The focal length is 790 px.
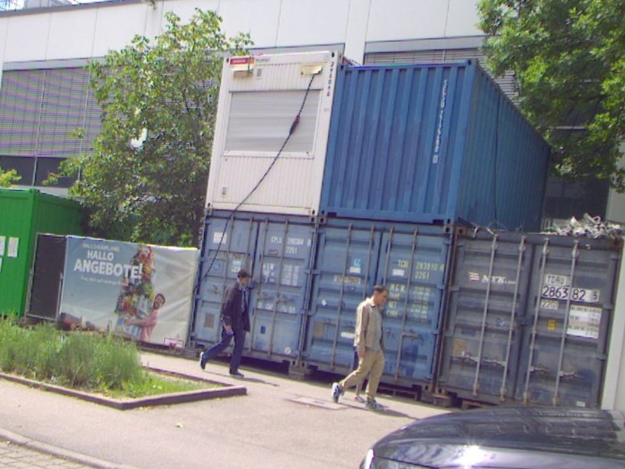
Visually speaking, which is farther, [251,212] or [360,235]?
[251,212]

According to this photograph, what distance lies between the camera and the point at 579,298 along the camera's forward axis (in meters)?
11.8

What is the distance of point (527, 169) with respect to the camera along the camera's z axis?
16475 millimetres

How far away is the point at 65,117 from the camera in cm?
2999

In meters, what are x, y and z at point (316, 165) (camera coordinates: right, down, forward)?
(0.03, -1.16, 14.10)

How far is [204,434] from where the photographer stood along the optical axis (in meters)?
7.70

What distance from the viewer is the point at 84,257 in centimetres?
1633

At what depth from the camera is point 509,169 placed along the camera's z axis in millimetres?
15392

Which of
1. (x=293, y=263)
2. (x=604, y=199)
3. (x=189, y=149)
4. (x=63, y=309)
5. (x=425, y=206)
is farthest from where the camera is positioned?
(x=604, y=199)

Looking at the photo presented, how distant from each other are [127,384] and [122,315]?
6191 mm

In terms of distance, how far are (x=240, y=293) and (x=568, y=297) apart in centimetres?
502

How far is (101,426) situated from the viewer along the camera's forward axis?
24.2ft

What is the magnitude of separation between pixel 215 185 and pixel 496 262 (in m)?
5.50

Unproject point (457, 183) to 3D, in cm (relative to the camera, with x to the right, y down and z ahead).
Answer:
(228, -76, 1291)

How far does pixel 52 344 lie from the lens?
32.8 feet

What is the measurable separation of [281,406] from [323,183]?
4.95m

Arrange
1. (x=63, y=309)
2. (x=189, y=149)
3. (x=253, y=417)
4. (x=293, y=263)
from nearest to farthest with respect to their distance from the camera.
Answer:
(x=253, y=417) → (x=293, y=263) → (x=63, y=309) → (x=189, y=149)

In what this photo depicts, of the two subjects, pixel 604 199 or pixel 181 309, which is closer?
pixel 181 309

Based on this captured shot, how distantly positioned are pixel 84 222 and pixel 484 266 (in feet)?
33.4

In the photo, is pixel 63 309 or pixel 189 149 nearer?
pixel 63 309

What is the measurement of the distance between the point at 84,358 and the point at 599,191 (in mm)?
15696

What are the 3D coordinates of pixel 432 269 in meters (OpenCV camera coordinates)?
(1.90, 0.56, 12.93)

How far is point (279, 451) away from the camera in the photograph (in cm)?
734
